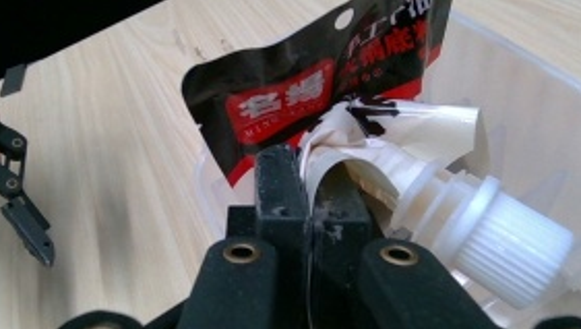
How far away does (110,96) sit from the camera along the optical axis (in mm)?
380

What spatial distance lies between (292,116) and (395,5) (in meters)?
0.056

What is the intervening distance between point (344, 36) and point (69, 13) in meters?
0.744

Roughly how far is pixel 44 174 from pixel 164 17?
0.661 ft

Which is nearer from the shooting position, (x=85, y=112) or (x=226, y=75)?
(x=226, y=75)

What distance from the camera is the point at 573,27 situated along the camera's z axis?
0.324m

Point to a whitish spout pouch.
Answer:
(420,131)

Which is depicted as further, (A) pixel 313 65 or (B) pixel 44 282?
(B) pixel 44 282

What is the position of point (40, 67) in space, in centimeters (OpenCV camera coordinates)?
(-25.7, -10.0, 43.5)

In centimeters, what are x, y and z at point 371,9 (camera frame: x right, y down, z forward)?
(2.7, -5.4, 15.6)

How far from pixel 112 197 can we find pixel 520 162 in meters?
0.248

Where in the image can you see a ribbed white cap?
(501, 241)

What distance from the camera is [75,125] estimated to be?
14.34 inches

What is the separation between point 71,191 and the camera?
318mm

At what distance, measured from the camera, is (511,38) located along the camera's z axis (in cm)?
32.9

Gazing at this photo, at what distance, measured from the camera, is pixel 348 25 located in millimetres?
153

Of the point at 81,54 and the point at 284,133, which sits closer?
the point at 284,133

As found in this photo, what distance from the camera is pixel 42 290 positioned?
270 mm

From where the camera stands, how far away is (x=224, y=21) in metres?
0.414
